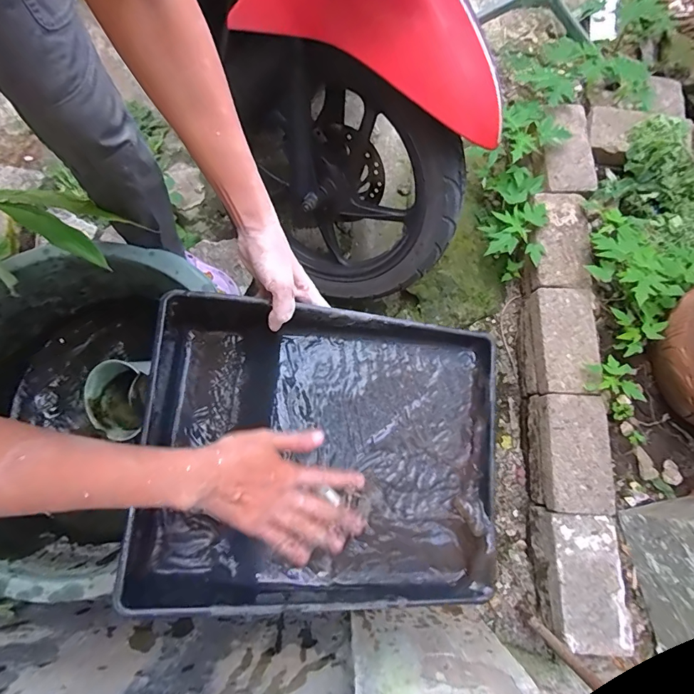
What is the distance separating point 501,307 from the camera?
96.5 centimetres

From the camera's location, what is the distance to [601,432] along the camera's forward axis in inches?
30.16

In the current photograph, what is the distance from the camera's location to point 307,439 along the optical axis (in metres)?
0.423

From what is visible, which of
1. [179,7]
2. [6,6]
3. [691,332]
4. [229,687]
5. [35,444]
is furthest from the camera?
[691,332]

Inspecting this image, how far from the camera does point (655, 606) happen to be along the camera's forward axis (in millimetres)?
716

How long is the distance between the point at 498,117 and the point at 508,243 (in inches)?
12.10

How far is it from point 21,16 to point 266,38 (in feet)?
0.970

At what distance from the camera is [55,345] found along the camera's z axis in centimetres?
84.9

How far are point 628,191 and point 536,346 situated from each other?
40.4cm

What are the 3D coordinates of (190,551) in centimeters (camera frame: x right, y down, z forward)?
(-15.3, 20.1, 40.9)

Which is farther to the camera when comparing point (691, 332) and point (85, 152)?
point (691, 332)

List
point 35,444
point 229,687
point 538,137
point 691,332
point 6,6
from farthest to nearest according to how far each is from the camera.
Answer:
point 538,137
point 691,332
point 229,687
point 6,6
point 35,444

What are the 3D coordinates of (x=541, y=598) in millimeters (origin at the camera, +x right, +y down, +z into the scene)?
(358, 461, 766)

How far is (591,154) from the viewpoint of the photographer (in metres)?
0.916

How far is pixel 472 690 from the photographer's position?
0.472 metres

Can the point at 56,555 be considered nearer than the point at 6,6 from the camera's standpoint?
No

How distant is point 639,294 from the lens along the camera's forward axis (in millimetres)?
770

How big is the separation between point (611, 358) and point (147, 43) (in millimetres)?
827

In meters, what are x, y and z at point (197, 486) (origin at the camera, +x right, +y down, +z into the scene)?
(-0.121, 0.113, 0.337)

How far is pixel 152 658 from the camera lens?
1.759 feet

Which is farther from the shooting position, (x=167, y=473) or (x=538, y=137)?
(x=538, y=137)

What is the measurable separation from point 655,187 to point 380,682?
1022mm

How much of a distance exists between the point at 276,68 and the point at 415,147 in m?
0.236
